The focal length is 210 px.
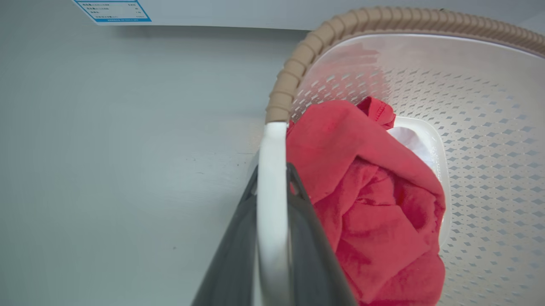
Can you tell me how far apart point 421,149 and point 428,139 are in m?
0.02

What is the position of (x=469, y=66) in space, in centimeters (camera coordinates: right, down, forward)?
(15.4, -7.6, 15.4)

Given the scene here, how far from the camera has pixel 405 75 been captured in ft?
0.56

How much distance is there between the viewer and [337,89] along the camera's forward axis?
170 mm

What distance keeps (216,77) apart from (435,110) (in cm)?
26.1

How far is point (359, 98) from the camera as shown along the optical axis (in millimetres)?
197

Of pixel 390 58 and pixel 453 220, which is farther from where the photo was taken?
pixel 453 220

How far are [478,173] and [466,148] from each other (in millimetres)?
32

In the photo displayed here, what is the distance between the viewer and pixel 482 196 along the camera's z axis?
0.23m

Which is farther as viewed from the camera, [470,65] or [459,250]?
[459,250]

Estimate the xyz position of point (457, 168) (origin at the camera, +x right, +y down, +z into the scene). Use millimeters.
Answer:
(235, 7, 256)

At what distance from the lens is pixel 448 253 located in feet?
0.80

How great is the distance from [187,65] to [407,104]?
260 mm

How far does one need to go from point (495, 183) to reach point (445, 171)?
5.3 cm

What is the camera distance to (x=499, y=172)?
8.52 inches

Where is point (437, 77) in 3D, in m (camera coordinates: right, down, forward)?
(0.141, -0.073, 0.172)

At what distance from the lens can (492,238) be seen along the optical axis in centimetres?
22.2

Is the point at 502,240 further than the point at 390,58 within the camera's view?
Yes

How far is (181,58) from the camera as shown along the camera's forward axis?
0.835 ft

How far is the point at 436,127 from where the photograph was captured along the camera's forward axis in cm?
25.7

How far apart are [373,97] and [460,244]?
217 mm
